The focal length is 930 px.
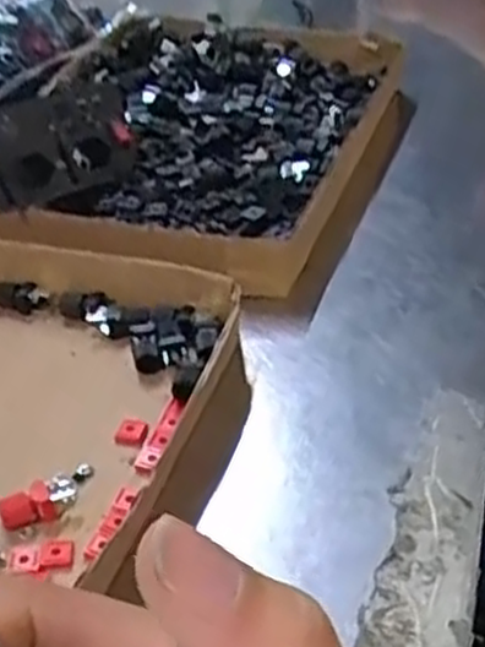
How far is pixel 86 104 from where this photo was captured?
0.63 m

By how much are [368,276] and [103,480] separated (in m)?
0.22

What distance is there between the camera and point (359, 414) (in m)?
0.45

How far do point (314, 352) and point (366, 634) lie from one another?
18.0 centimetres

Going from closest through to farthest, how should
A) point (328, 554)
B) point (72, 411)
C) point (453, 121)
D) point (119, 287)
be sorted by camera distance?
point (328, 554) < point (72, 411) < point (119, 287) < point (453, 121)

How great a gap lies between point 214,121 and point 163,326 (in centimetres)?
24.2

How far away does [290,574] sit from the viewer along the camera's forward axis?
37.9 centimetres

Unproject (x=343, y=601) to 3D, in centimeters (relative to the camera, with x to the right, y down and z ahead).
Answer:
(4.1, 11.3, 36.5)

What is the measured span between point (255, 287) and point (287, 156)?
0.13m

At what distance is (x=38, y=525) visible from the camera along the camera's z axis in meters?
0.40

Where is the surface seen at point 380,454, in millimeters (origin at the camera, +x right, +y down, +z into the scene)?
(65, 62, 431)

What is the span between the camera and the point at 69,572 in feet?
1.24

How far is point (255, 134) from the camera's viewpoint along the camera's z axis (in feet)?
2.23

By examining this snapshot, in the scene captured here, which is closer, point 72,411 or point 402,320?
point 72,411

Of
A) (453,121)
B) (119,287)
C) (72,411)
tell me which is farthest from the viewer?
(453,121)

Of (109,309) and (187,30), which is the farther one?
(187,30)

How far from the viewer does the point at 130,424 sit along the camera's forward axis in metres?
0.44

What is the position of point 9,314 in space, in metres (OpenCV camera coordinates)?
(-0.130, -0.003, 0.529)

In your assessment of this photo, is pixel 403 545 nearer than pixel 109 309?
Yes

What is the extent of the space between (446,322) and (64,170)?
252 millimetres

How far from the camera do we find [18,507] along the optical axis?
15.51 inches

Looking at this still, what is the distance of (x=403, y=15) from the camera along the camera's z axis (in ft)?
3.51

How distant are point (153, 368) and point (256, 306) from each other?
0.09 m
